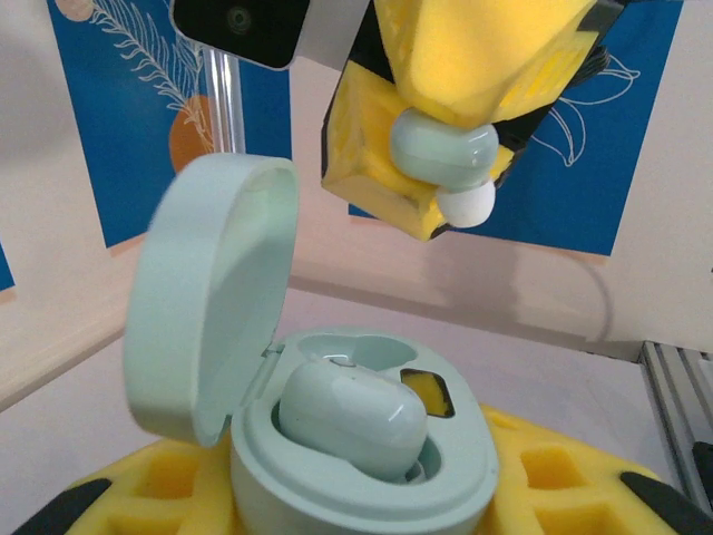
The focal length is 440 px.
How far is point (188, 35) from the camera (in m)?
0.143
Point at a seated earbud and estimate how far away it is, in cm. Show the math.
Location: (342, 409)
Edges: (285, 384), (422, 445)
Span in the image = √((422 - 285)² + (445 - 384)²) = 150 px
Physical span ≈ 2.2 cm
Distance from the camera = focal length × physical span / span in the image = 440 × 2.2 / 150 = 6.5 cm
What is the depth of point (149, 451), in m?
0.070
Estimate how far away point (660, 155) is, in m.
0.565
